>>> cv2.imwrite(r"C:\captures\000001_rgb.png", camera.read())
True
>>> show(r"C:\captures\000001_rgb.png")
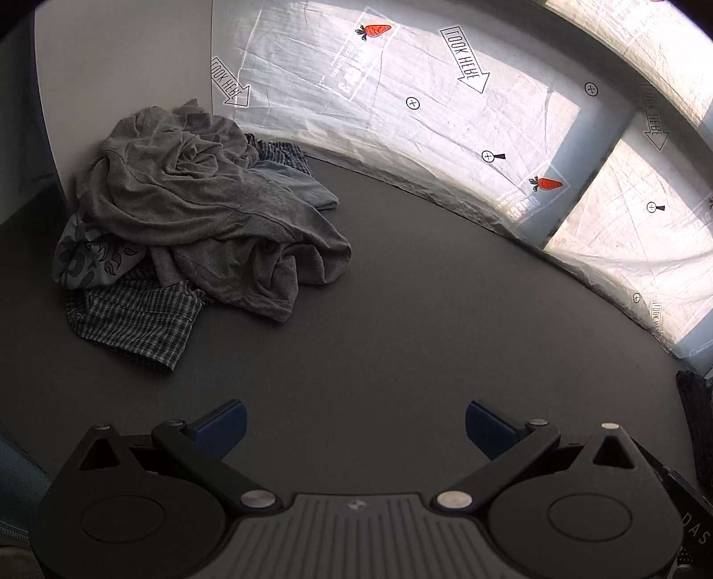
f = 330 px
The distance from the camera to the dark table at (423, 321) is 0.475 metres.
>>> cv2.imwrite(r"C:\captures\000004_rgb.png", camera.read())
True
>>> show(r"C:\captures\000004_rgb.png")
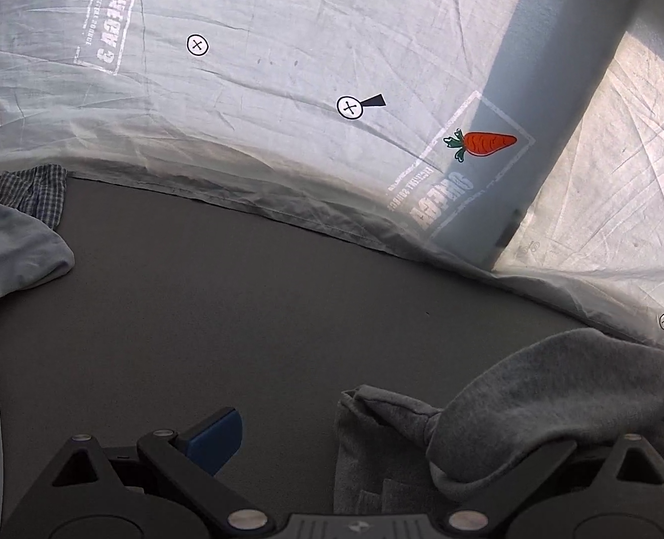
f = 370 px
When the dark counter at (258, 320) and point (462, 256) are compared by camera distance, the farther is point (462, 256).
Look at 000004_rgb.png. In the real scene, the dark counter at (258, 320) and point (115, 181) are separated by 0.311 metres, point to point.
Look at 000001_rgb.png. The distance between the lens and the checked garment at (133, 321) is 0.341 metres.
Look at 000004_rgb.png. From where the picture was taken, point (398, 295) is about 0.389 metres away.
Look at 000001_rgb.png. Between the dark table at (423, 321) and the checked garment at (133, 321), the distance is 0.390 metres.
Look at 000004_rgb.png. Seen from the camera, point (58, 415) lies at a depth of 0.214 metres.
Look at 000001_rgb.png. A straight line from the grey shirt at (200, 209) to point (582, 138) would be 0.686 metres long.
